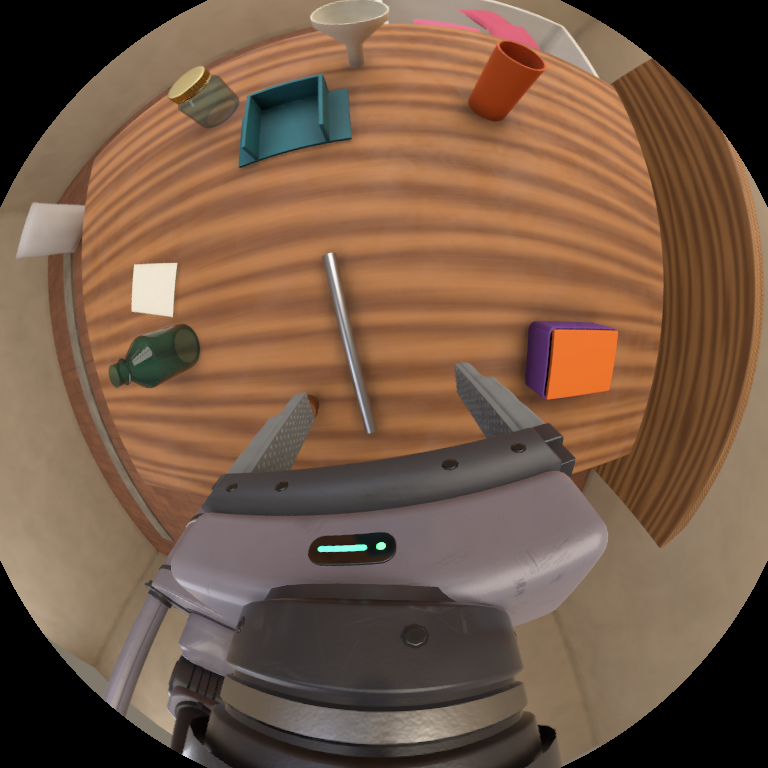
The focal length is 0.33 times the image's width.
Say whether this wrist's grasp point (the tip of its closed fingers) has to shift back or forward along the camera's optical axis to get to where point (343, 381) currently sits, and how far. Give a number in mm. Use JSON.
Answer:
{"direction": "forward", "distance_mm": 127}

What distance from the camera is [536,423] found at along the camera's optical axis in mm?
89

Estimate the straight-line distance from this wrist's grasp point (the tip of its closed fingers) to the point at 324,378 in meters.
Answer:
0.145

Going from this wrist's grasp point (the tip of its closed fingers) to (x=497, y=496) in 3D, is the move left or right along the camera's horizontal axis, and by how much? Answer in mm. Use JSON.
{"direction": "right", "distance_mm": 27}

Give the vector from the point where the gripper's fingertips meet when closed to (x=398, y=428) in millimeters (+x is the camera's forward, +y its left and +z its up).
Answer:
(150, -21, -53)

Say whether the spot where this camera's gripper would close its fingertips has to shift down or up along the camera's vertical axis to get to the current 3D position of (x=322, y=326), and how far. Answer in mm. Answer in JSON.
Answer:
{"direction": "up", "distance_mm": 74}

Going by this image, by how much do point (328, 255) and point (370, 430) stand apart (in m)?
0.214

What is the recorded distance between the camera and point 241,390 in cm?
31.7

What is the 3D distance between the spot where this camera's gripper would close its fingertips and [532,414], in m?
0.111

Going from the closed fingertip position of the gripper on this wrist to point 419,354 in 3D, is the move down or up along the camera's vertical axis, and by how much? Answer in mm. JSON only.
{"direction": "up", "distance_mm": 42}

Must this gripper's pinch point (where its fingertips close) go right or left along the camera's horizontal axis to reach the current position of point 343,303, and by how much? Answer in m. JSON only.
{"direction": "left", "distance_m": 0.042}

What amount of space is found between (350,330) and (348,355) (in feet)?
0.093

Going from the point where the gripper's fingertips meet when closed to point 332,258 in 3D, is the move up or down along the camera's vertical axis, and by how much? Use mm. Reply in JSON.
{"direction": "up", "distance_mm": 141}

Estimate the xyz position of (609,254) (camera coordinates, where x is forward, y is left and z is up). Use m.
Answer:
(0.240, -0.339, 0.195)

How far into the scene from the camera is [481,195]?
0.229 m

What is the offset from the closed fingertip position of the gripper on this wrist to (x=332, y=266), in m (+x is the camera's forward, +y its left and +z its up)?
(0.064, 0.054, 0.133)

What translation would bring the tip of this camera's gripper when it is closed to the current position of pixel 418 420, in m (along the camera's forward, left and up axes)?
(0.146, -0.047, -0.041)

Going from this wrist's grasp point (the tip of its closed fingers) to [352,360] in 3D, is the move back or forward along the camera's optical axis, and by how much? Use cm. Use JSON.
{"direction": "forward", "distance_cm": 10.1}

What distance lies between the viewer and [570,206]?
222 mm
